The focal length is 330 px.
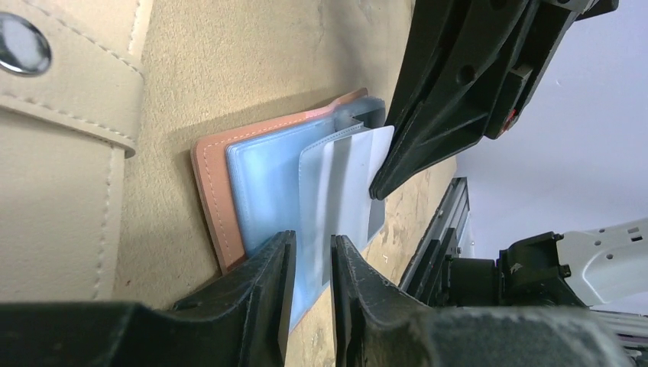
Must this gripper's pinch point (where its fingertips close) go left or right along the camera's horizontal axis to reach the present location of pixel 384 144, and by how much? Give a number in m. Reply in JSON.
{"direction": "right", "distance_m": 0.038}

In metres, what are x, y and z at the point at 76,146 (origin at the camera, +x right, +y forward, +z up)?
(-0.050, 0.065, 0.008)

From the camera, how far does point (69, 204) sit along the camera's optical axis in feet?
0.210

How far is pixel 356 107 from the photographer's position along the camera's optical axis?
0.639 feet

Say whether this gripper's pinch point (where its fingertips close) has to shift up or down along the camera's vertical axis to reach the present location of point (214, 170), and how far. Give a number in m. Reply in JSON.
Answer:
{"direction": "up", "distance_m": 0.030}

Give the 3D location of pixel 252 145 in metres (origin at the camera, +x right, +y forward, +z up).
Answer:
(-0.030, 0.129, 0.015)

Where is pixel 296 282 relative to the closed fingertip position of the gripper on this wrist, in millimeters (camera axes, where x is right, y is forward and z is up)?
(-8, 12, -23)

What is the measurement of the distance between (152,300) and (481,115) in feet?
0.605

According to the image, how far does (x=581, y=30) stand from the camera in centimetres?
51.2

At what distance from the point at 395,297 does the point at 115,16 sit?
91 mm

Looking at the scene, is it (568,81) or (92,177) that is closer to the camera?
(92,177)

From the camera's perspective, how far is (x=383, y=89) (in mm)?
300

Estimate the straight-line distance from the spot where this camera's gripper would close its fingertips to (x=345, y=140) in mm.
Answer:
48

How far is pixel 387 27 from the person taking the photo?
319 mm

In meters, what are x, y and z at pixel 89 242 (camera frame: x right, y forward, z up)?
(-0.049, 0.067, -0.012)

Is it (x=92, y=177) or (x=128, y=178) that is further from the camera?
(x=128, y=178)

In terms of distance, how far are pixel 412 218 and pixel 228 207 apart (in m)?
0.274

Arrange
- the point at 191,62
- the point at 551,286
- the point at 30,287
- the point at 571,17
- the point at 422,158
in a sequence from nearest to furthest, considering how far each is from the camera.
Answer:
1. the point at 30,287
2. the point at 191,62
3. the point at 571,17
4. the point at 422,158
5. the point at 551,286

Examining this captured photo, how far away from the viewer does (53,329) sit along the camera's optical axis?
0.031 meters

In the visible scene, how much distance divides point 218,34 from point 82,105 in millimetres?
84

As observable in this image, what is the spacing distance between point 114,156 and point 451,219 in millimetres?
541

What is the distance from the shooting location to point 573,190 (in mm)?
594

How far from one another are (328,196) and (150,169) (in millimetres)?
81

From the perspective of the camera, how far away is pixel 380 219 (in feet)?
0.760

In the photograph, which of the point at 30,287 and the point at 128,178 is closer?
the point at 30,287

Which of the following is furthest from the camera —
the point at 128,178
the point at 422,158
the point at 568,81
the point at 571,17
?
the point at 568,81

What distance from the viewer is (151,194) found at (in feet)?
0.353
